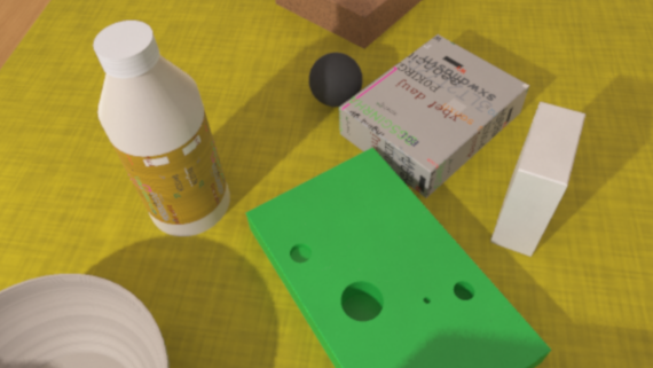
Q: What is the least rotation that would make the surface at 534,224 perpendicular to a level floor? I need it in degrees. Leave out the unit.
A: 0
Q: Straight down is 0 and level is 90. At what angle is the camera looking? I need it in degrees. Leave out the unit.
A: 36
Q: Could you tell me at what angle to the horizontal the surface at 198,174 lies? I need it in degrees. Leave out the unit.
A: 90
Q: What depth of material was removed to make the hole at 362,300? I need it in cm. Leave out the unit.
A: 2
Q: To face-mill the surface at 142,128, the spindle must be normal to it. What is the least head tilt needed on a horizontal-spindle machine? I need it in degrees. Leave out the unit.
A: 28
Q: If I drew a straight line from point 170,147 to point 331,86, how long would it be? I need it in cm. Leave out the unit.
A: 15
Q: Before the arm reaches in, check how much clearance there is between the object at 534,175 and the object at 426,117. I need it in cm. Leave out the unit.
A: 3
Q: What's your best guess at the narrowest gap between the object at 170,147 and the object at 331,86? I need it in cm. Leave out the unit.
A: 9
